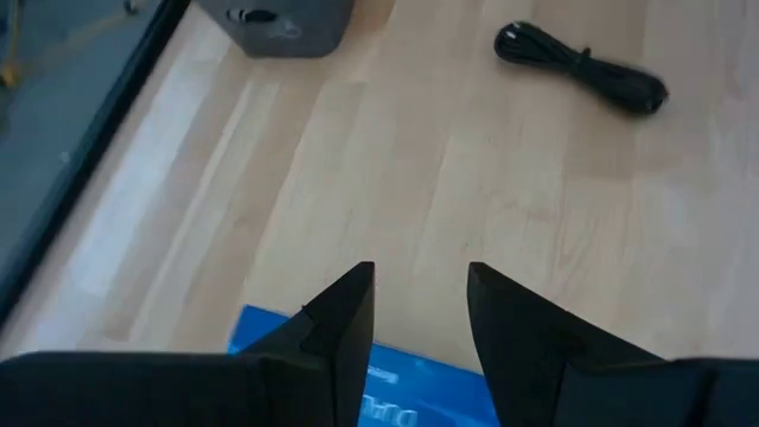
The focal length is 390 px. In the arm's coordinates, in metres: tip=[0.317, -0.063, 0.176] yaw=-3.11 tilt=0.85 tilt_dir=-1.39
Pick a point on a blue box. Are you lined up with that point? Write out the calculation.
Blue box: at (422, 393)
Spot straight below the gripper: (444, 366)
Offset right in the image ≈ -0.011 m
Offset up in the image ≈ -0.021 m
Image right, in the arm's axes = (cos(yaw), sin(yaw)) = (cos(-3.11), sin(-3.11)) = (-1.000, -0.032)
Image up, in the arm's axes = (-sin(yaw), cos(yaw)) = (0.032, -1.000)
Move = offset right · image right + offset up · image up = -0.011 · (-1.000, -0.032) + (-0.021) · (0.032, -1.000) = (0.010, 0.021) m
Goal = tip + move = (0.317, -0.063) + (0.010, 0.021) = (0.327, -0.042) m
Distance to move = √(0.010² + 0.021²) = 0.023 m
Lined up (within 0.02 m)? 0.023 ≥ 0.02, so no
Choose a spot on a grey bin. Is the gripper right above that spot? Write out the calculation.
Grey bin: at (293, 29)
Spot straight below the gripper: (444, 366)
Offset right in the image ≈ -0.124 m
Offset up in the image ≈ 0.316 m
Image right, in the arm's axes = (cos(yaw), sin(yaw)) = (cos(-3.11), sin(-3.11)) = (-1.000, -0.032)
Image up, in the arm's axes = (-sin(yaw), cos(yaw)) = (0.032, -1.000)
Move = offset right · image right + offset up · image up = -0.124 · (-1.000, -0.032) + 0.316 · (0.032, -1.000) = (0.134, -0.312) m
Goal = tip + move = (0.317, -0.063) + (0.134, -0.312) = (0.451, -0.375) m
Distance to move = √(0.134² + (-0.312)²) = 0.340 m
Lined up (within 0.02 m)? 0.340 ≥ 0.02, so no
